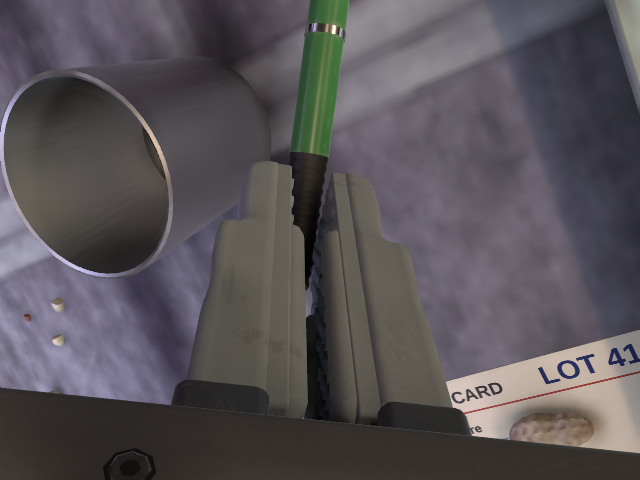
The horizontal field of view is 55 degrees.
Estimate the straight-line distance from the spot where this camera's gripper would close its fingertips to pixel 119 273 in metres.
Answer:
0.11

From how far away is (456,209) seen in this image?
258 millimetres

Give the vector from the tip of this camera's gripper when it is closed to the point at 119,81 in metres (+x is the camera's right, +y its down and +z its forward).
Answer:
(-0.064, -0.048, 0.056)

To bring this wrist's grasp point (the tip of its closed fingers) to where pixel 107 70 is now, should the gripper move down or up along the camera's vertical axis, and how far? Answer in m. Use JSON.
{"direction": "up", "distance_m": 0.054}

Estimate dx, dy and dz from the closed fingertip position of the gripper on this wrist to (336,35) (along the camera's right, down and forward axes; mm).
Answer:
(9, -45, -2)

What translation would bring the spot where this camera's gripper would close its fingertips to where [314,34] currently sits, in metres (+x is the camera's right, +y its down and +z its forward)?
(0.003, -0.045, -0.002)

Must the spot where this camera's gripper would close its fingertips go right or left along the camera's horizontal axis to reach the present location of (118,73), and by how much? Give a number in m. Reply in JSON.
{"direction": "left", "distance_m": 0.066}

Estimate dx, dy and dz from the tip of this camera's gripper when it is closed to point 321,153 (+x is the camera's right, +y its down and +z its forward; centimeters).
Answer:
(0.5, -1.6, -0.1)

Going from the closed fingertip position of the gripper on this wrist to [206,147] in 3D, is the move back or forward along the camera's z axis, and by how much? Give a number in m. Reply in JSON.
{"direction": "forward", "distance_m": 0.075}

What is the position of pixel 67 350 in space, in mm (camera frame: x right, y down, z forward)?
(-159, 70, 387)

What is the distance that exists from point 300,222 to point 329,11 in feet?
0.17

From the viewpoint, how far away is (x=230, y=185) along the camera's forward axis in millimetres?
251

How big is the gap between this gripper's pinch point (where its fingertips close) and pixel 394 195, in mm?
120

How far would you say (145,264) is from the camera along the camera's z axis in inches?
8.82

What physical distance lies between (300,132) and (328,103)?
1.0 cm

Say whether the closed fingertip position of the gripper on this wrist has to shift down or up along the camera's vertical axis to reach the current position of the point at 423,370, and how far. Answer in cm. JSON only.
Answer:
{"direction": "down", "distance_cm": 2.5}

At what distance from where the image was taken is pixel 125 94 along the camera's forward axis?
0.670 feet

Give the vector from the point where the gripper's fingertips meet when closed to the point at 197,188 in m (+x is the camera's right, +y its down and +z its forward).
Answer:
(-0.040, -0.013, 0.071)

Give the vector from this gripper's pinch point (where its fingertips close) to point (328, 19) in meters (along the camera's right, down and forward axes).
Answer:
(0.007, -0.049, -0.002)
